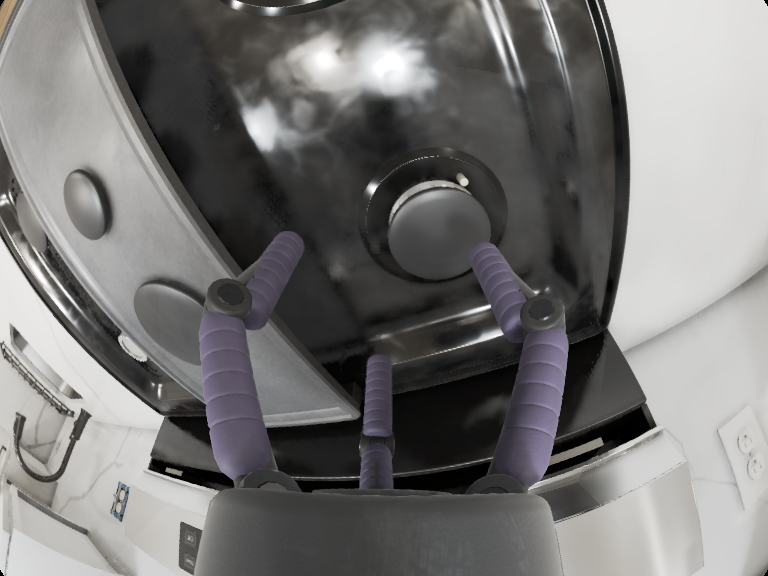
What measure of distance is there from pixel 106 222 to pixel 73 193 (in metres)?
0.040

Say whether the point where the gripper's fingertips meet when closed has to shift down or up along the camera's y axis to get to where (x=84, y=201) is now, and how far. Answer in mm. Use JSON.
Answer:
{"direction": "up", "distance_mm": 66}

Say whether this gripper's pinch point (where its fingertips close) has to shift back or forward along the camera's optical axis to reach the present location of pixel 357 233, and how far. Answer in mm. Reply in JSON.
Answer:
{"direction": "forward", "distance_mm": 86}

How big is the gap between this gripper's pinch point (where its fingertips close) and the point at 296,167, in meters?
0.120

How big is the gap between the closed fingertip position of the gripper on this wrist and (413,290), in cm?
12.4

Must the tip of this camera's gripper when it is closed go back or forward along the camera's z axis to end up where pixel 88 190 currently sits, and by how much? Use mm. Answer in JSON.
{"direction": "back", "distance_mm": 19}

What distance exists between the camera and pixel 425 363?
27.2 centimetres

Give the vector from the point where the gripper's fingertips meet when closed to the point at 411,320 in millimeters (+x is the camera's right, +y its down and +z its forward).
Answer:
(26, 25, 144)

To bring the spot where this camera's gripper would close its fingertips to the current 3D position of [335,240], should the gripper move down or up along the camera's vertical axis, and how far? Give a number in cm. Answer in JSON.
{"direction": "up", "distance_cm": 4.3}

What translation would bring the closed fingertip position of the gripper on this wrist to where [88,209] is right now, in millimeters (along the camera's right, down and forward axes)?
(-207, -61, -11)

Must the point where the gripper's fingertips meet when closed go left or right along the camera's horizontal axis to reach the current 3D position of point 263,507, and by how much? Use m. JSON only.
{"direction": "left", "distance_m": 0.017}

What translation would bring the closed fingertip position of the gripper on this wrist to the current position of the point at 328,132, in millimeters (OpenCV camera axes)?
(-36, -108, 37)

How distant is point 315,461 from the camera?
0.898 ft

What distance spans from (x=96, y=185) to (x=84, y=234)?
0.161 feet

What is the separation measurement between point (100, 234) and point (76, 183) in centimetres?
4.4

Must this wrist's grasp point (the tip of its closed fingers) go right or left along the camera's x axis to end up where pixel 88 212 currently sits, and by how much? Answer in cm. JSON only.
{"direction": "left", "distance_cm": 20.9}

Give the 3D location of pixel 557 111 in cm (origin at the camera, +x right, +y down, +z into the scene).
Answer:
(11.0, -11.2, 13.4)

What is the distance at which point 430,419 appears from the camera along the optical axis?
0.268 m

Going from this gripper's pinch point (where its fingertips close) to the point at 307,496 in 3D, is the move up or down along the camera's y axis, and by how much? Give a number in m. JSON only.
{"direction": "down", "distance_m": 0.023}

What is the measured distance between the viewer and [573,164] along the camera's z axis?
15.1cm
